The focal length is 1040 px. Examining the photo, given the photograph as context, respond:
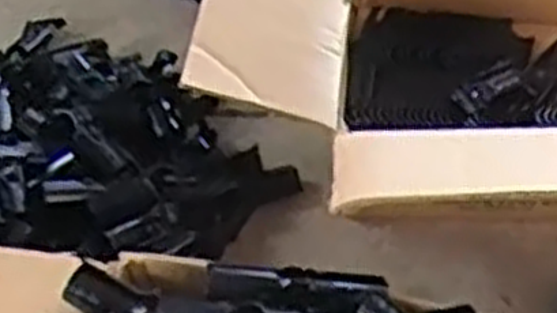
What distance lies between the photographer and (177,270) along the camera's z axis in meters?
0.817

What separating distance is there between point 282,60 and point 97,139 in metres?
0.190

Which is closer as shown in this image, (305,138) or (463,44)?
(305,138)

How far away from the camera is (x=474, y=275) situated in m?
0.959

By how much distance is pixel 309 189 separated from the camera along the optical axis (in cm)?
101.5

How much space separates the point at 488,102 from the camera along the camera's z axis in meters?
1.138

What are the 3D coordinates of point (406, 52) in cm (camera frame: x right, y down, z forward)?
(14.0, -11.4, 113.4)

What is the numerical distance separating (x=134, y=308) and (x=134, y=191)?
0.224 meters

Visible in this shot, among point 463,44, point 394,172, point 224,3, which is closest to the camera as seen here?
point 394,172

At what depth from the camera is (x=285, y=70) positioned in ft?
3.093

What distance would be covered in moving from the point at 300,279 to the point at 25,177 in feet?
1.070

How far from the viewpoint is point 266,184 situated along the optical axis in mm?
1005

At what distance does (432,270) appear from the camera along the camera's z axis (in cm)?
96.2

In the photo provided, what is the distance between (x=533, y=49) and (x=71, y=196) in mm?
522

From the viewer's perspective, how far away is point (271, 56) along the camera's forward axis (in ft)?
3.077

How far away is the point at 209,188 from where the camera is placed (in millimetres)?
985

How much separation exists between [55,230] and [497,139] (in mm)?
383

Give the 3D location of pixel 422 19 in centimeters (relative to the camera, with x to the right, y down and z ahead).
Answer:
(15.8, -15.0, 112.9)

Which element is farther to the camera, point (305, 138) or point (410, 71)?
point (410, 71)

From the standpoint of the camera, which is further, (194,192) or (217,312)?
(194,192)

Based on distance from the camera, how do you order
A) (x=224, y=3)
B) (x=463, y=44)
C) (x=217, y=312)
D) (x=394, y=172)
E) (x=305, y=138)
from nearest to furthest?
1. (x=217, y=312)
2. (x=394, y=172)
3. (x=224, y=3)
4. (x=305, y=138)
5. (x=463, y=44)

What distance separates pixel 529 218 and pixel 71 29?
1.938 feet

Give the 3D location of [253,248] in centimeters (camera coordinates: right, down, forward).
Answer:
(-2.2, 8.5, 98.2)
